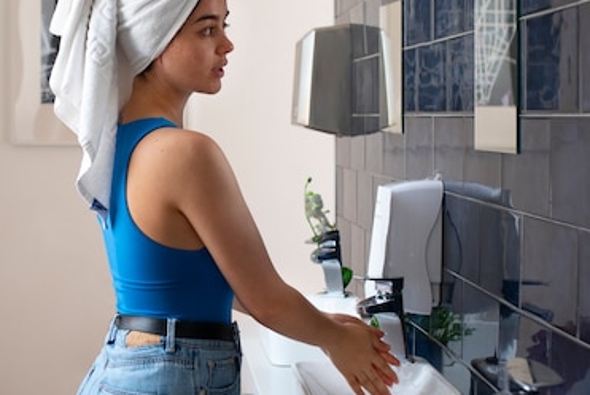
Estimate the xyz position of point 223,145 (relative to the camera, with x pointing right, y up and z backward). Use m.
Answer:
(-0.31, 0.22, -5.16)

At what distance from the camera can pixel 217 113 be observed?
203 inches

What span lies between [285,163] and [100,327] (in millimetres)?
1064

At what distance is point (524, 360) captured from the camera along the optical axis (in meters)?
1.74

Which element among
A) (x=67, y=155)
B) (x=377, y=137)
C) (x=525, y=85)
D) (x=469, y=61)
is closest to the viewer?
(x=525, y=85)

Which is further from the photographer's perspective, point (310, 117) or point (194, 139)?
point (310, 117)

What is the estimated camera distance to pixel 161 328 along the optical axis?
81.9 inches

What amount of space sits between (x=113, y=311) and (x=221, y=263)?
3.25 m

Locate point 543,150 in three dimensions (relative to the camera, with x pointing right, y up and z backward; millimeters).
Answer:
(391, 74, -1901)

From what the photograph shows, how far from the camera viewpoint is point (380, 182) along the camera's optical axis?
330 cm

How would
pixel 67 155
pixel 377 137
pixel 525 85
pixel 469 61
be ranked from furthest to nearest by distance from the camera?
pixel 67 155
pixel 377 137
pixel 469 61
pixel 525 85

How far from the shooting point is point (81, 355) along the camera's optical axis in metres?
5.20

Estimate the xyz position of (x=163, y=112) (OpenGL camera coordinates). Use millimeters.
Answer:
(-241, 155, -2205)

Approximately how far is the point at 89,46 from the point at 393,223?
80 centimetres

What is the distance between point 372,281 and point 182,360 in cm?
64

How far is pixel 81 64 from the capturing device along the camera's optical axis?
7.14 feet

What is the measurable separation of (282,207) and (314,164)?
230 mm

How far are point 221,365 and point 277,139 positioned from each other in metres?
3.13

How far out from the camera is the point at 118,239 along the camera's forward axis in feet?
6.93

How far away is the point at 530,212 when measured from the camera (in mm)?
1971

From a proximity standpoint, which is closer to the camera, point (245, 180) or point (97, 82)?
point (97, 82)

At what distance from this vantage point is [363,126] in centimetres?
347

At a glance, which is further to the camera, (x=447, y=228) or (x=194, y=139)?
(x=447, y=228)
